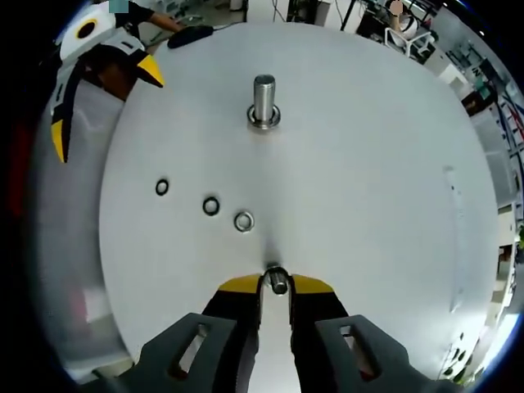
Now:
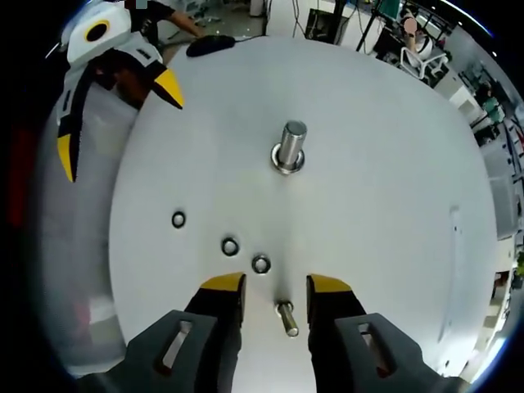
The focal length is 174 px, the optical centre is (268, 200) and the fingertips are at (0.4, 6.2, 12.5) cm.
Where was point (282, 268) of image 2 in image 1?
[267, 227]
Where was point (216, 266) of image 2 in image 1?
[199, 228]
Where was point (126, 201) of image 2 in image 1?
[115, 181]
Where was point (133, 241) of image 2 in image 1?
[122, 217]
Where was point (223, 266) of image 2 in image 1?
[206, 227]
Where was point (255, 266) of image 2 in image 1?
[238, 224]
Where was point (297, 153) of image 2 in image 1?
[272, 108]
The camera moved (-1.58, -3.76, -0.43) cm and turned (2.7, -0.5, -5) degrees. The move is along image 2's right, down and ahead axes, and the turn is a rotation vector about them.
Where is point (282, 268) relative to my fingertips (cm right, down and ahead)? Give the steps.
In image 1: (267, 227)
Lens distortion: too large to triangulate
Depth ≈ 16.3 cm
Right of the camera ≈ 1.4 cm
Down from the camera ≈ 6.7 cm
Offset = (right, down, depth) - fingertips = (1.4, 6.7, 16.3) - (0.4, 6.2, 12.5) = (1.0, 0.5, 3.8) cm
Between the fingers? no
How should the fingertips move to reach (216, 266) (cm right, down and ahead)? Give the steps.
In image 1: (199, 228)
Lens distortion: too large to triangulate
Depth ≈ 16.1 cm
Right of the camera ≈ -5.2 cm
Down from the camera ≈ 6.7 cm
Offset = (right, down, depth) - fingertips = (-5.2, 6.7, 16.1) - (0.4, 6.2, 12.5) = (-5.6, 0.5, 3.6) cm
Between the fingers? no
